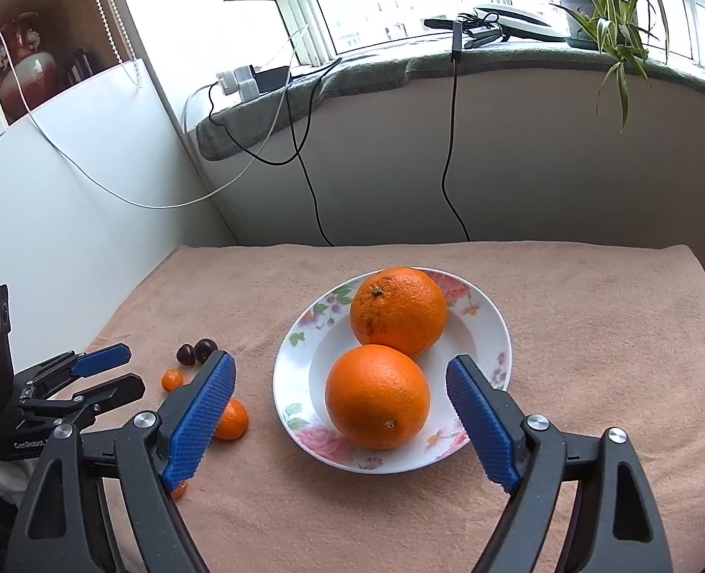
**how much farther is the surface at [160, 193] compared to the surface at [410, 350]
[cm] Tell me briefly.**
28.8 cm more distance.

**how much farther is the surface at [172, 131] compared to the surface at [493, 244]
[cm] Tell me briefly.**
18.9 cm more distance.

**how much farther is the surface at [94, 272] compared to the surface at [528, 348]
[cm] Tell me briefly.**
17.2 cm more distance.

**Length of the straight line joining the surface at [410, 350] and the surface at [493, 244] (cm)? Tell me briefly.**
approx 17.3 cm

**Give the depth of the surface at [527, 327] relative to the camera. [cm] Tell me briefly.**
Approximately 23.2 cm.

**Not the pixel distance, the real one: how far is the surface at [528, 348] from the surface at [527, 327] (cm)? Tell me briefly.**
The distance is about 2.0 cm.

